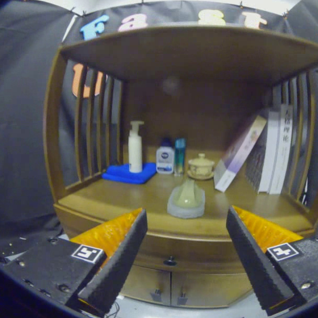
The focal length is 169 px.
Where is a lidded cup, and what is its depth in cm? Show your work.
Position in the image: (201, 166)
Edges: (188, 165), (213, 168)
Span in pixels = √((213 - 188)² + (168 - 165)²) = 25 px
Real span ≈ 7.9 cm
Distance from the camera = focal length · real span / span in pixels = 169 · 7.9 / 25 = 53.4 cm
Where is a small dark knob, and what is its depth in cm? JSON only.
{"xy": [170, 260], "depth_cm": 23.7}
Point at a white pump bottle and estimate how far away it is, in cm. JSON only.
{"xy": [135, 146], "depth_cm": 52.4}
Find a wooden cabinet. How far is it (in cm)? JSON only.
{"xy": [190, 110], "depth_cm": 55.6}
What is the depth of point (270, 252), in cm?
6.2
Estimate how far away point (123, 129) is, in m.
0.60
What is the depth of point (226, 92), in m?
0.53
